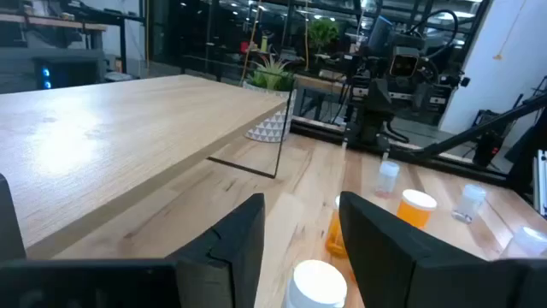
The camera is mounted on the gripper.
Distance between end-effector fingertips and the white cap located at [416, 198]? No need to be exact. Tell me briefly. 0.33m from the fingertips.
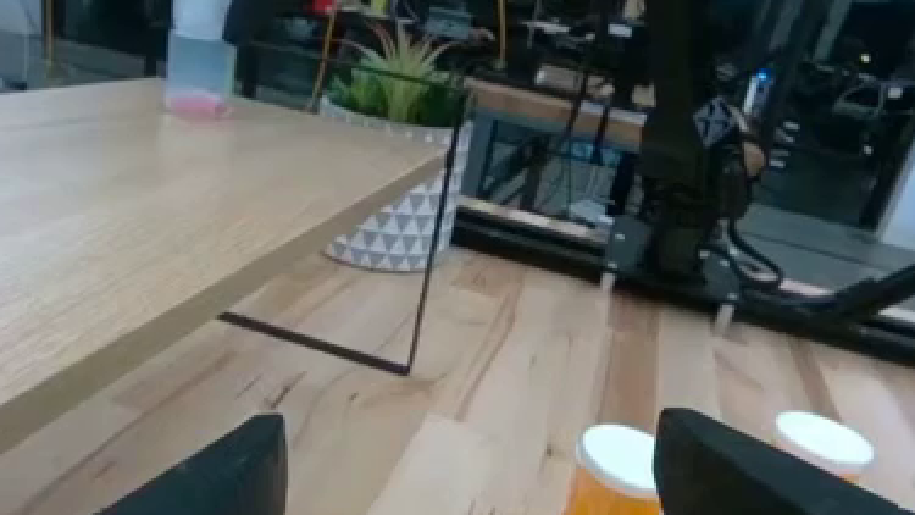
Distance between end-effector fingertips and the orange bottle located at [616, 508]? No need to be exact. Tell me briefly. 0.23m from the fingertips.
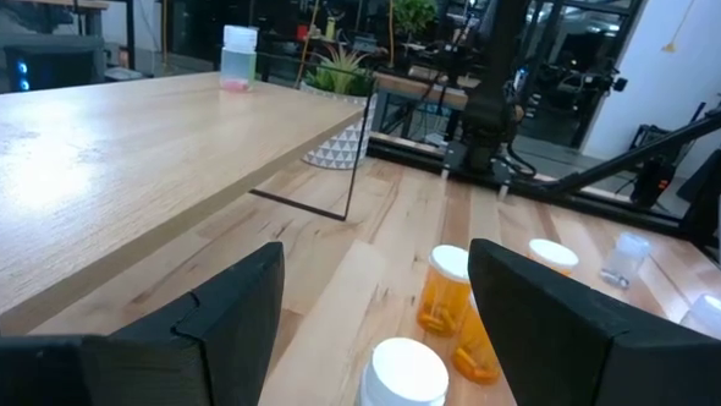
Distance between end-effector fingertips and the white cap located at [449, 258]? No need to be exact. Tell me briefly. 0.24m from the fingertips.
